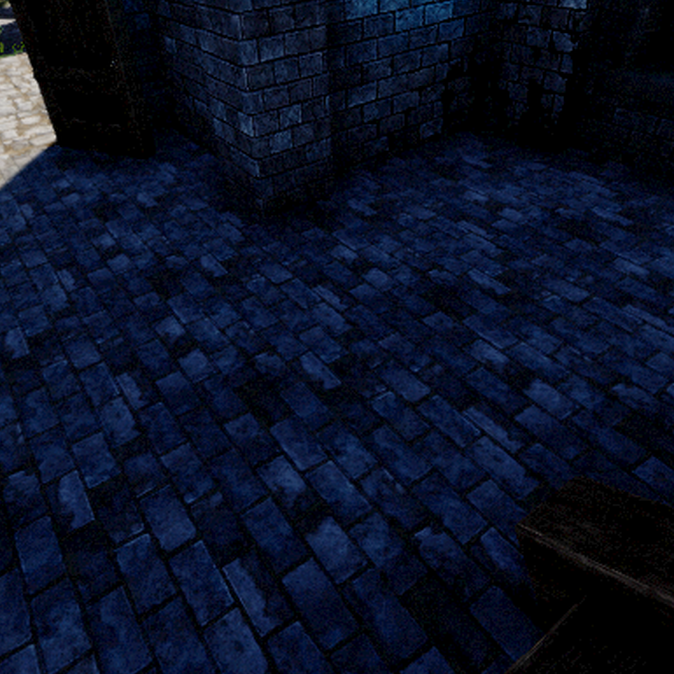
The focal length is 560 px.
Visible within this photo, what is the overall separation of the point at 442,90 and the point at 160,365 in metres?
4.25

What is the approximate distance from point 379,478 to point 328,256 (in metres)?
2.09

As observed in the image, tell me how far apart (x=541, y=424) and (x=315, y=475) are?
1.25 m

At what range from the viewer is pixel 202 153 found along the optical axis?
243 inches

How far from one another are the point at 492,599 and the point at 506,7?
17.7ft

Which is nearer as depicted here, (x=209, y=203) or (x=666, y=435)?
(x=666, y=435)

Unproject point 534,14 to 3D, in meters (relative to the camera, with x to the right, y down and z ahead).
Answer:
(1.89, -3.10, 5.23)

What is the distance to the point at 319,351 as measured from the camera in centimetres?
363

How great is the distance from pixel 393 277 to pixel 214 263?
1.44 metres

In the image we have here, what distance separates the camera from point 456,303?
3951 mm

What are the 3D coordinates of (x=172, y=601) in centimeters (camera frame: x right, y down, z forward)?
(-71, 112, 248)

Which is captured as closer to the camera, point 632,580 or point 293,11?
point 632,580

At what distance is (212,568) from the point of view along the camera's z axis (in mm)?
2580

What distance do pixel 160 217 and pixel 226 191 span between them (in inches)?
28.9

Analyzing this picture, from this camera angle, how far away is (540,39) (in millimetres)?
5299

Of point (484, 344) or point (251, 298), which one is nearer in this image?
point (484, 344)

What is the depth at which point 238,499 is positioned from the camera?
2.83 metres

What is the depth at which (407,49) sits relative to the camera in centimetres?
528

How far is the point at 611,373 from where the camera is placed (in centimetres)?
340

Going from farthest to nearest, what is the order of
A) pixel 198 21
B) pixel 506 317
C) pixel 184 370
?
pixel 198 21 → pixel 506 317 → pixel 184 370

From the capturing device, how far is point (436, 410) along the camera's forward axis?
10.6ft

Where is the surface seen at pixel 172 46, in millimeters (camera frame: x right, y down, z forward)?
(-1800, -3179, 5787)

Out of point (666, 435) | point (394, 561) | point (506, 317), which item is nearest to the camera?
point (394, 561)
